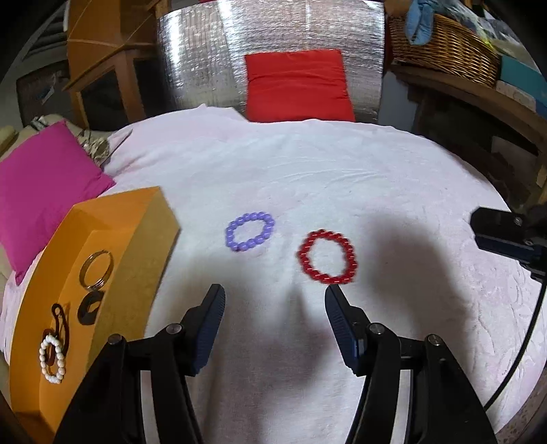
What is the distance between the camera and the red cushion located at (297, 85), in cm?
62.4
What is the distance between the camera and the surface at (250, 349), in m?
0.145
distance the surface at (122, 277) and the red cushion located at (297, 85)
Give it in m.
0.786
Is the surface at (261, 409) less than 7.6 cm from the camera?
No
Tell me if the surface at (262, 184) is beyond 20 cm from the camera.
Yes
